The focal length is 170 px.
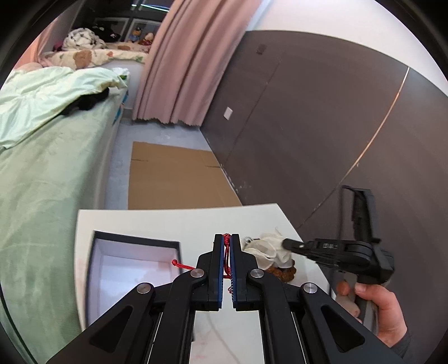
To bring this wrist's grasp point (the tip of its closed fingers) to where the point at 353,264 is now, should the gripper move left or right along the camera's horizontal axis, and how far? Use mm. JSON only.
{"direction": "right", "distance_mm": 155}

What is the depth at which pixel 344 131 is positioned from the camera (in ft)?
1.831

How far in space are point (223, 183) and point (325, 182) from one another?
0.705m

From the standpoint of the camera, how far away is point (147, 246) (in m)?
0.181

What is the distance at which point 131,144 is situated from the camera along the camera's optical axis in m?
1.098

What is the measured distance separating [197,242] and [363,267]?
244 millimetres

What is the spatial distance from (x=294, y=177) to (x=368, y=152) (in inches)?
15.44

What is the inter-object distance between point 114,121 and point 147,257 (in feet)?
2.823

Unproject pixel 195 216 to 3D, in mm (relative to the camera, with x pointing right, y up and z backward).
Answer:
(-53, -38, -308)

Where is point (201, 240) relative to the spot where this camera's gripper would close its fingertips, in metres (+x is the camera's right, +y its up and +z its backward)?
(-0.038, -0.041, -0.146)

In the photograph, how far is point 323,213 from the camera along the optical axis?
2.128 feet

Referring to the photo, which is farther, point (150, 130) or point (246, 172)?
point (150, 130)

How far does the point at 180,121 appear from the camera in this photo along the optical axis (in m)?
1.660

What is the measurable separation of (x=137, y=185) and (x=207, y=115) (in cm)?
108.3

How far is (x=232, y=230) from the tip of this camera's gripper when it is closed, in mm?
192

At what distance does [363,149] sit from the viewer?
49.2 cm

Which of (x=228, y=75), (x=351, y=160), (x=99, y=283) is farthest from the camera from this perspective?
(x=228, y=75)

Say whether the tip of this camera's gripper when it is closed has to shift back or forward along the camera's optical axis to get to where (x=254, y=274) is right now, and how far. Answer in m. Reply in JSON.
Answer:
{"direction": "back", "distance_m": 0.055}

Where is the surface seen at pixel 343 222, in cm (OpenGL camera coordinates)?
(47.5, -11.2, -56.9)

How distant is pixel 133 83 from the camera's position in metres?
1.084

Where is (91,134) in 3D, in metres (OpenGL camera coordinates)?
(-0.372, 0.170, -0.352)

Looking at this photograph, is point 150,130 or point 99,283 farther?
point 150,130

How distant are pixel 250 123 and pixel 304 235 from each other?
2.537 ft

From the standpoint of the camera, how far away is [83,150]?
11.67 inches

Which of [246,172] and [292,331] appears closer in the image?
[292,331]

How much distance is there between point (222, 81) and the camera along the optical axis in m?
1.377

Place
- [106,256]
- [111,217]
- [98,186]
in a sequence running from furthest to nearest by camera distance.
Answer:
1. [98,186]
2. [111,217]
3. [106,256]
